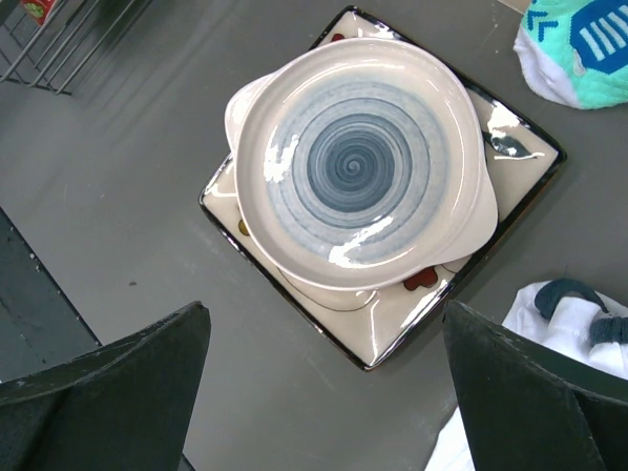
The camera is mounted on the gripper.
For the hanging teal sock at 588,47 to switch to the other side of the gripper, must it move left or right in the camera's view? left
Would the crumpled white cloth at 570,328 be cut away before the middle if you cropped the photo bit by bit from its right side? yes
